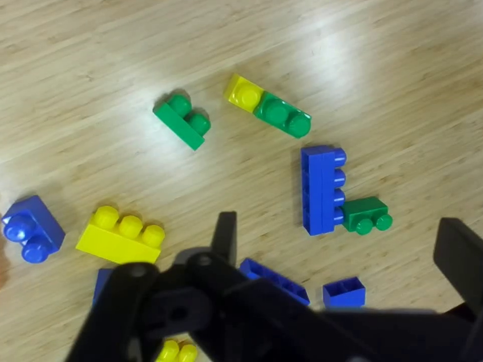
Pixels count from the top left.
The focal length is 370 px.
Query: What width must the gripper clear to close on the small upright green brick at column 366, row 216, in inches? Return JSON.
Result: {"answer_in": 2.6}
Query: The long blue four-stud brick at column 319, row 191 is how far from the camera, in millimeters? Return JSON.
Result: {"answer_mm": 510}
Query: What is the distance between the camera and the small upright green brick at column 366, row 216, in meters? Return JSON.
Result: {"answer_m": 0.529}
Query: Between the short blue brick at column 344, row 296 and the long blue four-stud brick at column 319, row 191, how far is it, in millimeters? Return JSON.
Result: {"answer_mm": 214}
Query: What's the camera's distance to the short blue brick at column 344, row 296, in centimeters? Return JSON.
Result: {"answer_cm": 61.7}
